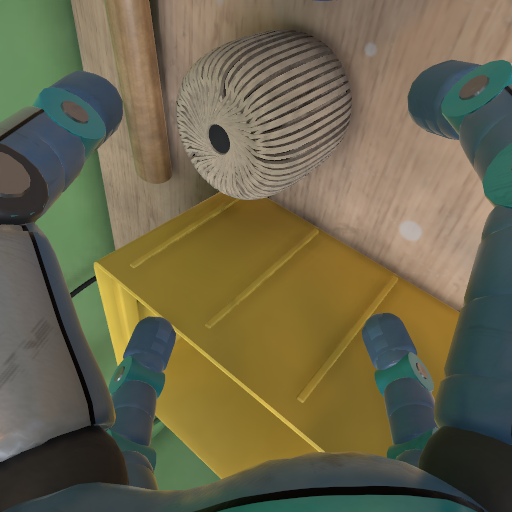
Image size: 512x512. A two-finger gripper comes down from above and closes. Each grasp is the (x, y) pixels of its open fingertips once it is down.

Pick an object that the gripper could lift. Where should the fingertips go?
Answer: [[224, 25], [300, 196]]

